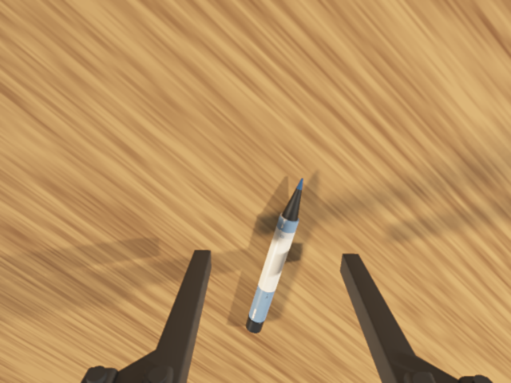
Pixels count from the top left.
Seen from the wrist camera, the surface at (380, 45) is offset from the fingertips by 4 centimeters right.
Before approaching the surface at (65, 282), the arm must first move 11 centimeters left and 3 centimeters down.
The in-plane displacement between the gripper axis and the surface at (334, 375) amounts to 4 centimeters right and 9 centimeters down.
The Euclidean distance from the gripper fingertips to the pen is 1 centimeter.
